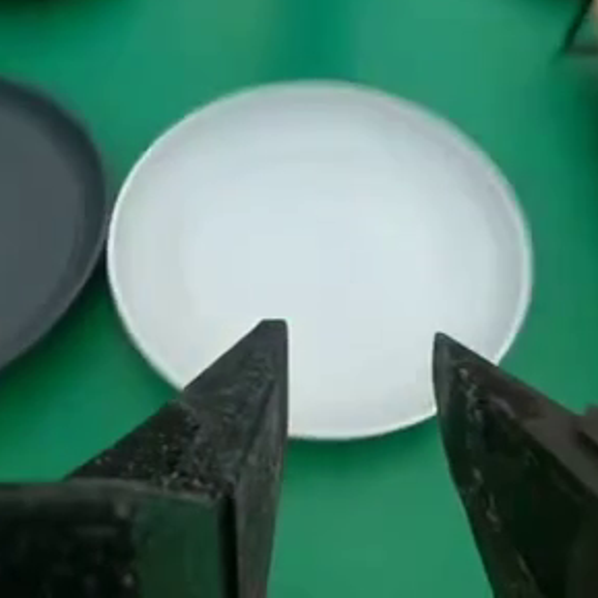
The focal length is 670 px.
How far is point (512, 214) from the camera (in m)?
0.324
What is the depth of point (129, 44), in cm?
41.4
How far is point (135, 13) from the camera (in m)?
0.431
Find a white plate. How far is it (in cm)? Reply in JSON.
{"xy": [319, 253], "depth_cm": 32.6}
